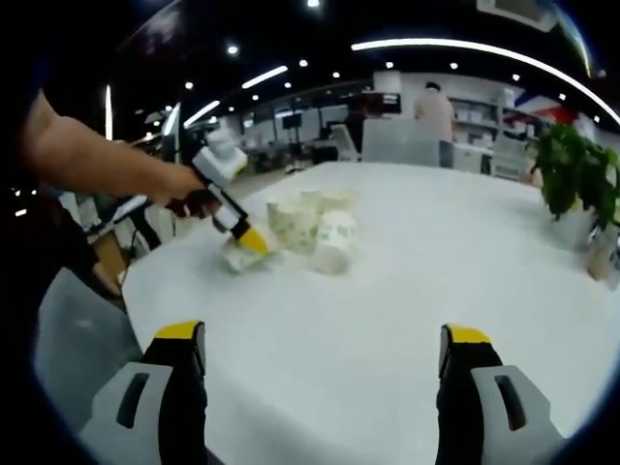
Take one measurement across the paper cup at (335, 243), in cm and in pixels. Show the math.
Real size ≈ 10.2 cm
Edge pixels: (329, 273), (343, 211)
Size in pixels = √((343 − 329)² + (273 − 211)²) = 64 px
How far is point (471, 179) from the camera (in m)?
0.70
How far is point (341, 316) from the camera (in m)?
0.23
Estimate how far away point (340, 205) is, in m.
0.35
